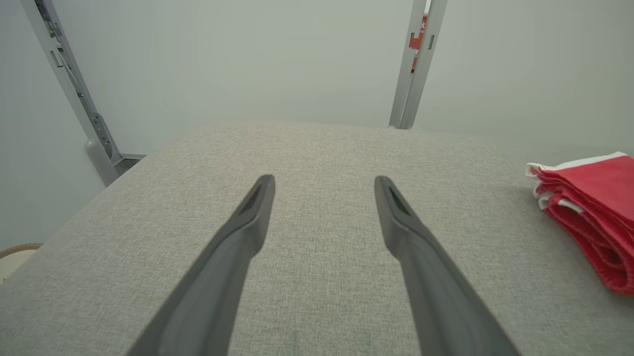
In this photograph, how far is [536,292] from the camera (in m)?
0.182

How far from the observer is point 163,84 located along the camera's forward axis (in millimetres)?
719

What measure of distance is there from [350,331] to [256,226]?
5.18 inches

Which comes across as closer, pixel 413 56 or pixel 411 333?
pixel 411 333

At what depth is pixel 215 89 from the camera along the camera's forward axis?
2.362 feet

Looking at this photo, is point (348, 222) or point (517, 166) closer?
point (348, 222)

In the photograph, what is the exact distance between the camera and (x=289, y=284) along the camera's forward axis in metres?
0.188

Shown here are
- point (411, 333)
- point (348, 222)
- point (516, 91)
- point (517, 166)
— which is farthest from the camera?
point (516, 91)

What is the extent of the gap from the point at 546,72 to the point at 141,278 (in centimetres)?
94.7

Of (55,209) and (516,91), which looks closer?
(55,209)

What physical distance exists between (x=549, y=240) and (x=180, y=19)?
2.778 ft

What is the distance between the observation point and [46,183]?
1.669 ft

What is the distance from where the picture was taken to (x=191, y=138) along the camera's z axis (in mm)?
398

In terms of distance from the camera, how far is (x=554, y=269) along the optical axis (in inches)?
7.75

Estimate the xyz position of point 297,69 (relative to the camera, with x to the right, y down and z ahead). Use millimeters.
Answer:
(-51, -284, 674)

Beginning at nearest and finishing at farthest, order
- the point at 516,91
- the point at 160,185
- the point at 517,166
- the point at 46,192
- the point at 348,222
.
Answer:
the point at 348,222 → the point at 160,185 → the point at 517,166 → the point at 46,192 → the point at 516,91

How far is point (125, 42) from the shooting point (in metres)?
0.657

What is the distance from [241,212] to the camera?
0.276ft

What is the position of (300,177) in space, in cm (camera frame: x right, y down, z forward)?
(-1.9, 0.9, 29.4)

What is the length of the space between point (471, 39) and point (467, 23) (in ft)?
0.134

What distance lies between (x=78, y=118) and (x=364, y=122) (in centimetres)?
76.1

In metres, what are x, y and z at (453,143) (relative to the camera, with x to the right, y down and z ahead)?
(0.222, -0.044, 0.386)

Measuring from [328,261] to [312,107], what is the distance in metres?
0.594
